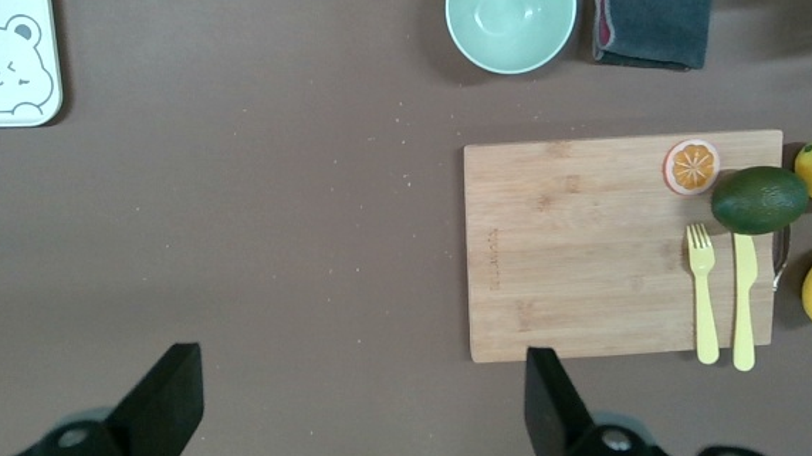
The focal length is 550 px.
Input: how wide would u say the orange slice located at (693, 161) is
[centimetres]
Output: approximately 5.7 cm
Input: depth of the knife located at (747, 263)
[centimetres]
Output: approximately 57.6 cm
